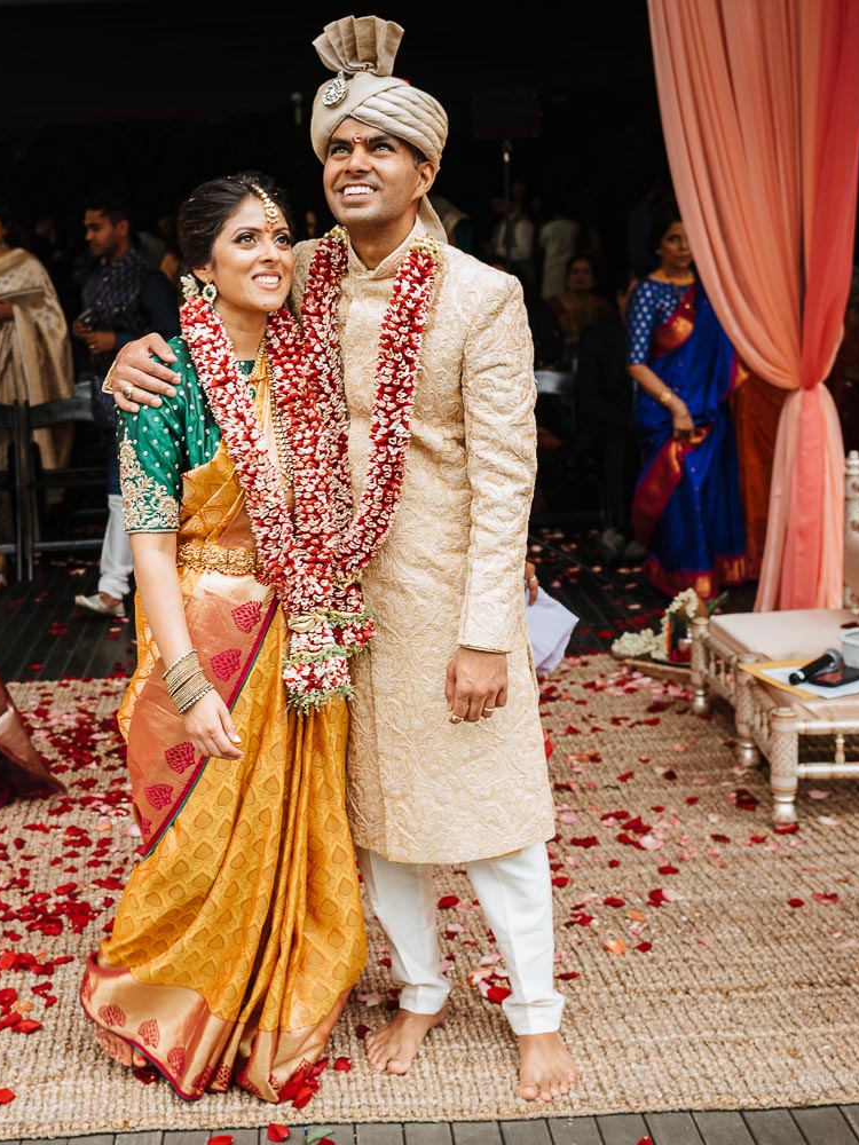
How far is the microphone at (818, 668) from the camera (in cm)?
400.4
